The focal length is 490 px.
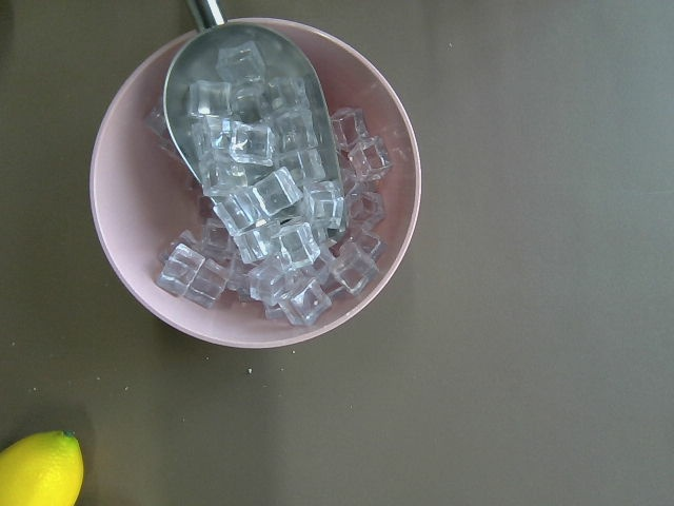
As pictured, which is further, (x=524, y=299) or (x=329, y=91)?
(x=524, y=299)

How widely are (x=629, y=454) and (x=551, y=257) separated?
0.166 m

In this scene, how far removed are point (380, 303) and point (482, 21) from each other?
0.796ft

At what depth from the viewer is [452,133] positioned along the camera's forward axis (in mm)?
391

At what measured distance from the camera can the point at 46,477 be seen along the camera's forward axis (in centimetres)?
33.8

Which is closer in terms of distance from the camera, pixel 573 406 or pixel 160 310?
pixel 160 310

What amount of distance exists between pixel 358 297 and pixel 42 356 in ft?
0.878

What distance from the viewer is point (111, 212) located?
11.98 inches

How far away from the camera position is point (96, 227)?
0.294m

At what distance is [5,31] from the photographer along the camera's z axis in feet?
1.308

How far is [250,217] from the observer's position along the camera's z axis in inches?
11.91

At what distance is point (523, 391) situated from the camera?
1.256 ft

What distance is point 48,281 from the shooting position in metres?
0.389

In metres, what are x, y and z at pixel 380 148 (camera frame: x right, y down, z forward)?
(0.029, -0.071, 0.334)

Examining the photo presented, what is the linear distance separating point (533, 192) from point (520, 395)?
16.1 centimetres

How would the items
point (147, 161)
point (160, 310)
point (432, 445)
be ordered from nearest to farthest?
1. point (160, 310)
2. point (147, 161)
3. point (432, 445)

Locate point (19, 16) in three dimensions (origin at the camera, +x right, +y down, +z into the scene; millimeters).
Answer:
(-263, -194, 399)

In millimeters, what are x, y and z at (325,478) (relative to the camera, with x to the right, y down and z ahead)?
(-10, 177, 381)

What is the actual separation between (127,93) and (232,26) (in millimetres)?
77

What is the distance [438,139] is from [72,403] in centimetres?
35.9

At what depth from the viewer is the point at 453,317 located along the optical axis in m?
0.385

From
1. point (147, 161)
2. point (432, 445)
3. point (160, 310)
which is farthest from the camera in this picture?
point (432, 445)

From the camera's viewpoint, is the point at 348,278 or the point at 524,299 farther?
the point at 524,299
